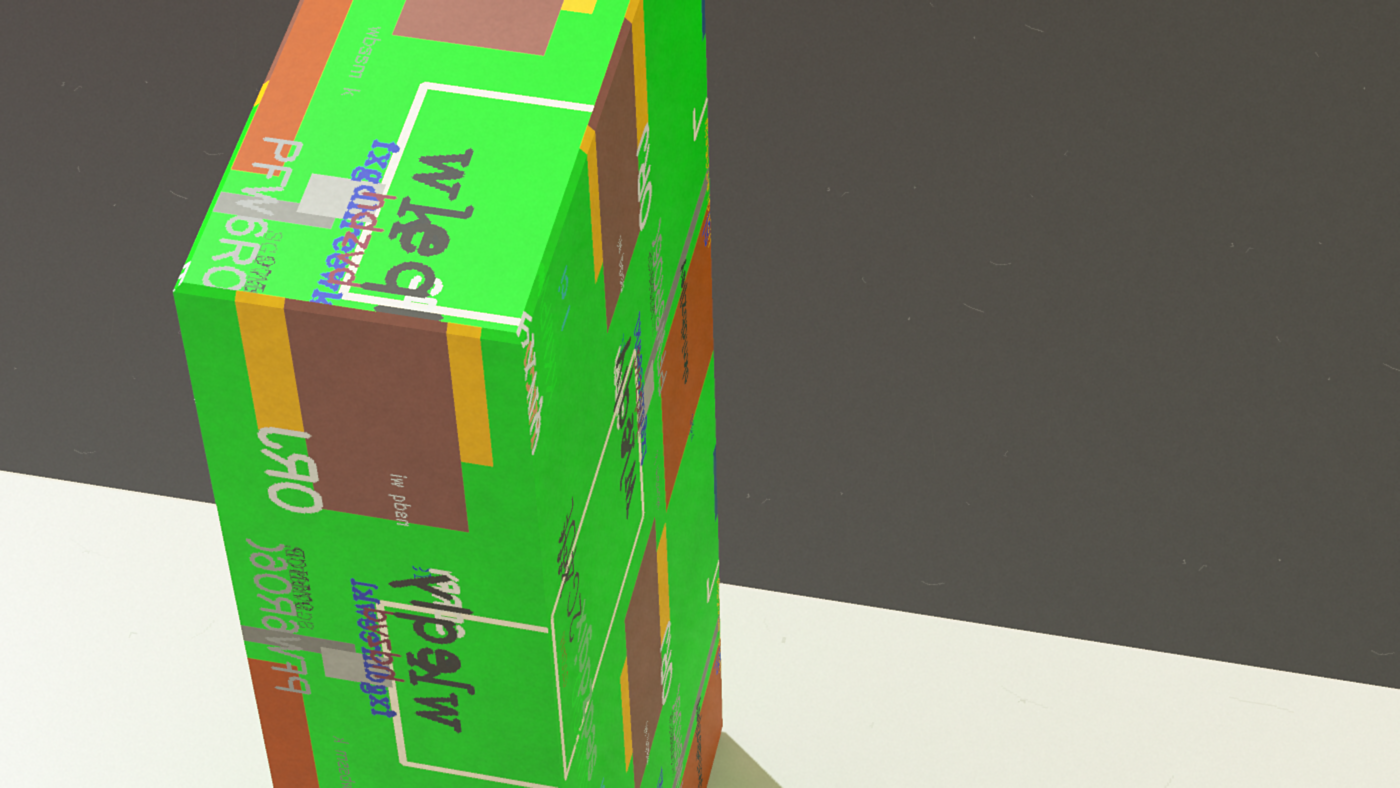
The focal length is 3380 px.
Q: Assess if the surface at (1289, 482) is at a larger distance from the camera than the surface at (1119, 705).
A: yes
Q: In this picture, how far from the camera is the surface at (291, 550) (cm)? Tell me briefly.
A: Estimated at 37.3 cm.
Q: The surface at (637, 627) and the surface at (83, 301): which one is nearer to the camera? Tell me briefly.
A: Should be the surface at (637, 627).
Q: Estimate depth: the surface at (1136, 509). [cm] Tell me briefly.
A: It's 143.7 cm away.
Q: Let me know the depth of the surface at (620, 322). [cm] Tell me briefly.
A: Looks like 38.9 cm.
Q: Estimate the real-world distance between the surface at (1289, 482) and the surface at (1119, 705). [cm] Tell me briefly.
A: I'd say 93.5 cm.
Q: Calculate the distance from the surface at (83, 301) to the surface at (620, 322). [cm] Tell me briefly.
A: 117.1 cm
